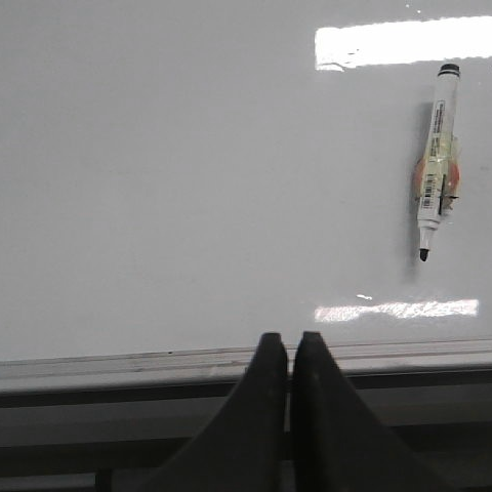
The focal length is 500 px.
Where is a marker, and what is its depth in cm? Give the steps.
Location: (437, 171)
Endpoints: (430, 250), (447, 64)
Span in the image = √((447 − 430)² + (250 − 64)²) = 187 px
True span ≈ 13.0 cm
Distance = focal length × true span ÷ span in the image = 500 × 13.0 ÷ 187 = 34.8 cm
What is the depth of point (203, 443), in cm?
7.1
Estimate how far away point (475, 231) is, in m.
0.346
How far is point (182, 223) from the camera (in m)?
0.345
